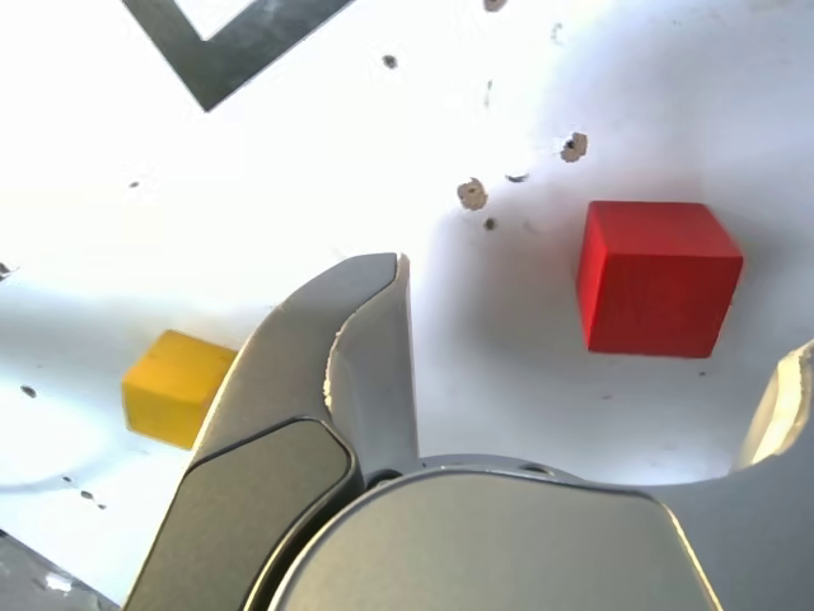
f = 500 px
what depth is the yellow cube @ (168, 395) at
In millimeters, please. Roughly 235 mm.
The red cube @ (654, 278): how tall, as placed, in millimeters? Its top is 43 mm up.
